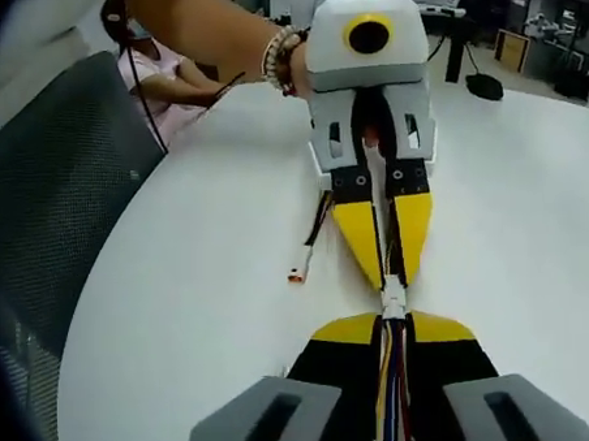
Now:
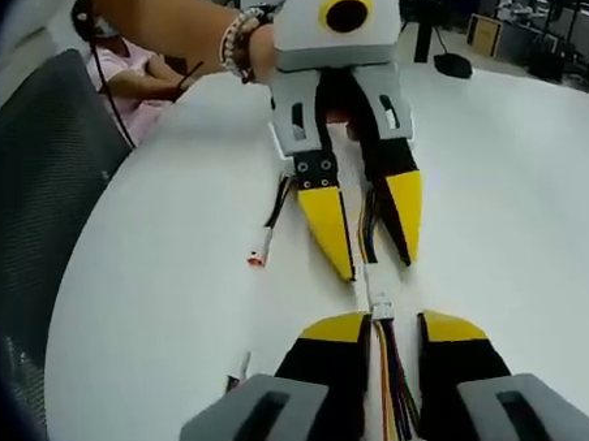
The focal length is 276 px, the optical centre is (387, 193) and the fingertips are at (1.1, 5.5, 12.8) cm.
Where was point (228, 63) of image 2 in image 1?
[269, 75]
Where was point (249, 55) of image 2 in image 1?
[290, 70]
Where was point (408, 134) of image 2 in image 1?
[427, 155]
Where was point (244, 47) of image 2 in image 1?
[285, 62]
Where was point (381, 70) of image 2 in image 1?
[410, 89]
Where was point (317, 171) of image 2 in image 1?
[352, 186]
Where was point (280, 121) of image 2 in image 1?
[318, 139]
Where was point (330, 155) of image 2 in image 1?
[365, 171]
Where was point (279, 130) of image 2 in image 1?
[317, 148]
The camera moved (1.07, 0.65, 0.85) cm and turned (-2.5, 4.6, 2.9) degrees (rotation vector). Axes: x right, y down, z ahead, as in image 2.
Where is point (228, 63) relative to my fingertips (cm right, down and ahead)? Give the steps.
Match in image 1: (269, 75)
Lens distortion: too large to triangulate
Depth by eye: about 18.7 cm
Right of the camera: about -13.5 cm
Down from the camera: about -11.2 cm
From the fingertips = (right, down, depth) - fingertips = (-13.5, -11.2, 18.7) - (1.1, 5.5, 12.8) = (-14.6, -16.7, 5.9) cm
Between the fingers? no
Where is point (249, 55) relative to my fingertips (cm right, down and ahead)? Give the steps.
Match in image 1: (290, 70)
Lens distortion: too large to triangulate
Depth by eye: about 18.4 cm
Right of the camera: about -11.3 cm
Down from the camera: about -11.3 cm
From the fingertips = (right, down, depth) - fingertips = (-11.3, -11.3, 18.4) - (1.1, 5.5, 12.8) = (-12.4, -16.8, 5.6) cm
Between the fingers? no
